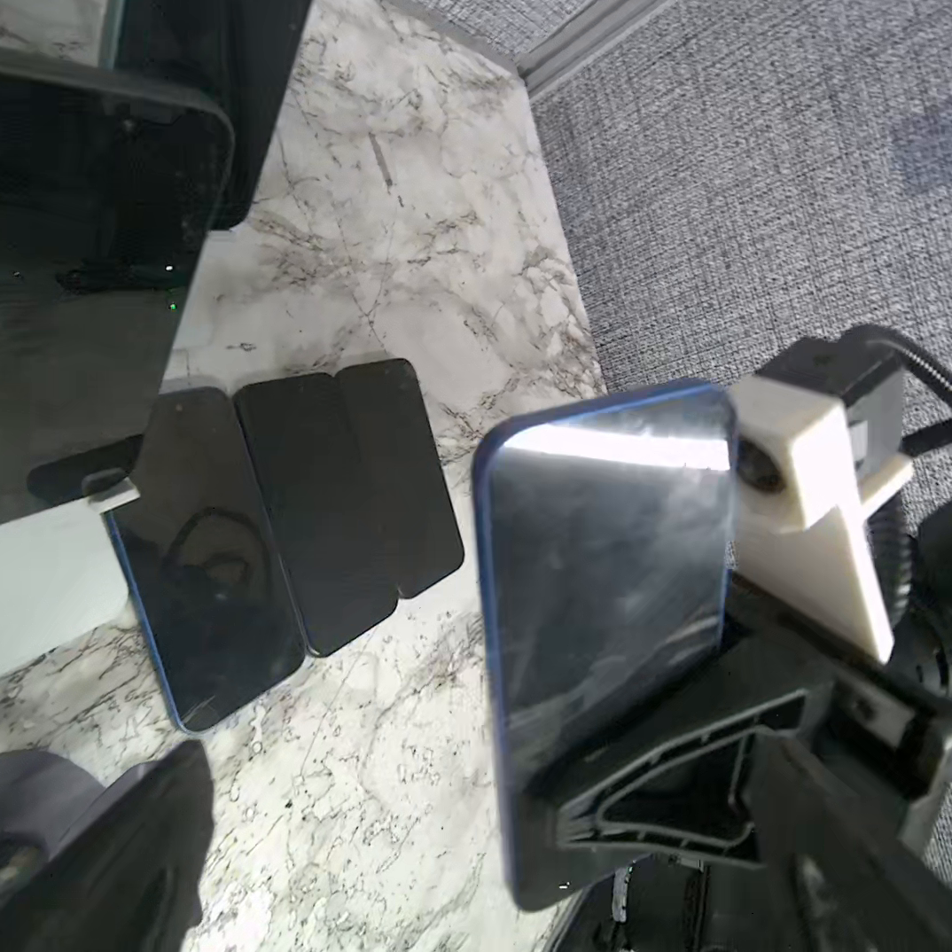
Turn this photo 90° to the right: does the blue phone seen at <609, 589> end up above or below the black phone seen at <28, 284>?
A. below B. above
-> A.
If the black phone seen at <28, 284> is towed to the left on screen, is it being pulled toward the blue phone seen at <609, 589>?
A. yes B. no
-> B.
